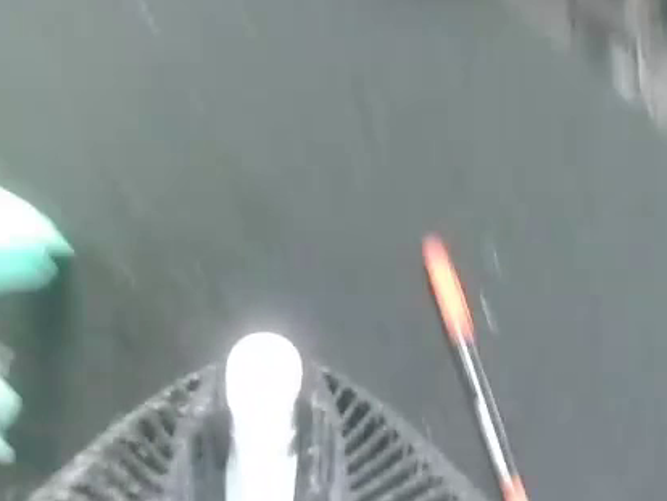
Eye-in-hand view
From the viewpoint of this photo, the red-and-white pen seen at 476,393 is 13.9 in away.
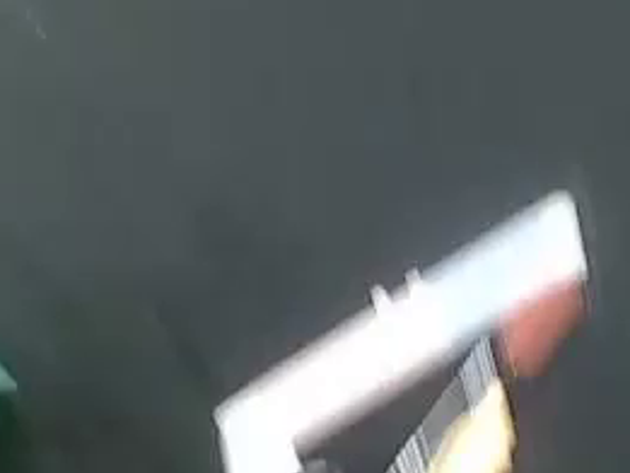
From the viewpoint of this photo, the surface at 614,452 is 13.5 in away.
